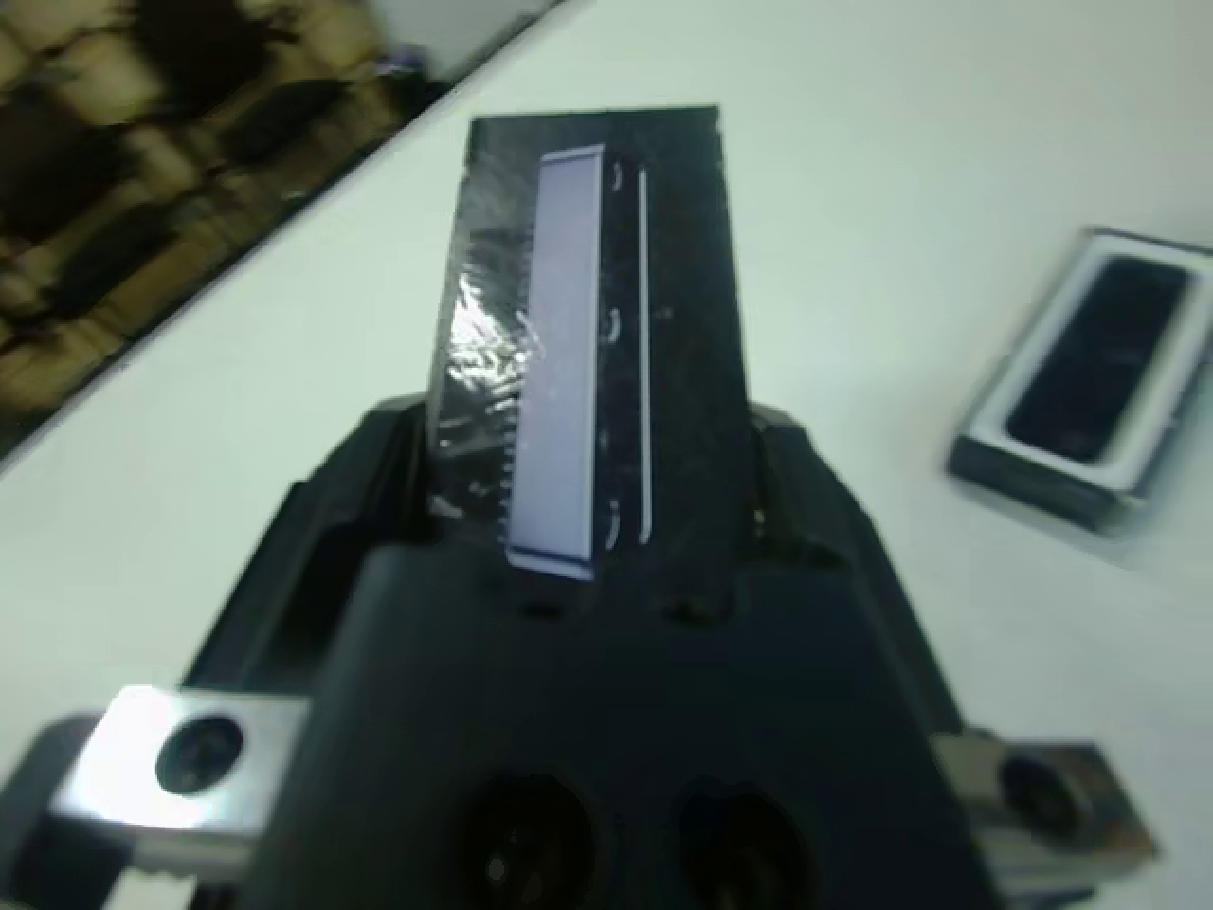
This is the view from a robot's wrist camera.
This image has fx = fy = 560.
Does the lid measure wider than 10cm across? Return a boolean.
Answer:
False
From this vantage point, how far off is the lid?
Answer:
The z-distance from the camera to the lid is 9.5cm.
